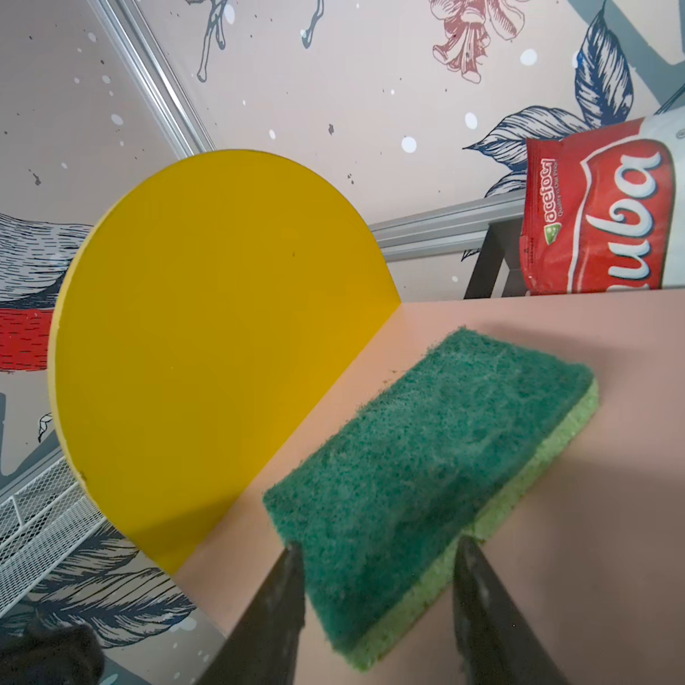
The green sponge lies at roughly 13.0cm from the camera.
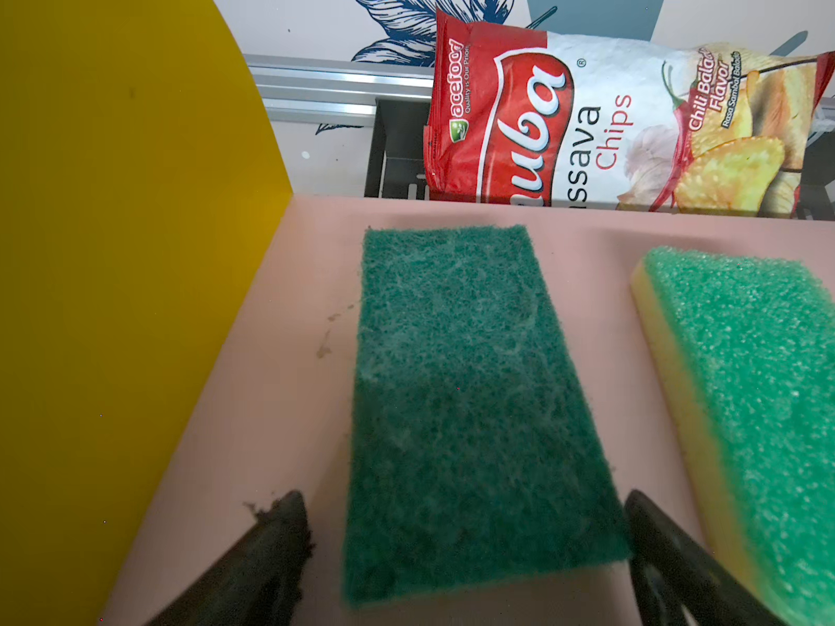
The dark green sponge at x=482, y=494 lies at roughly 9.0cm from the camera.
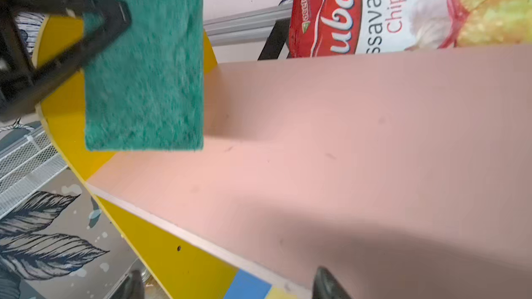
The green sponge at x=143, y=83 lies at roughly 16.6cm from the camera.
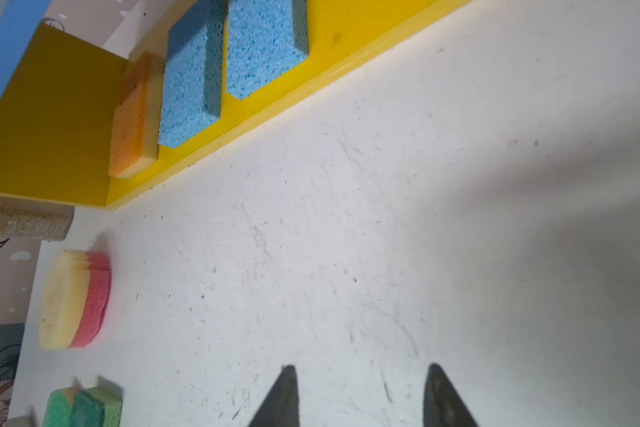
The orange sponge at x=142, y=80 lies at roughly 35.1cm from the camera.
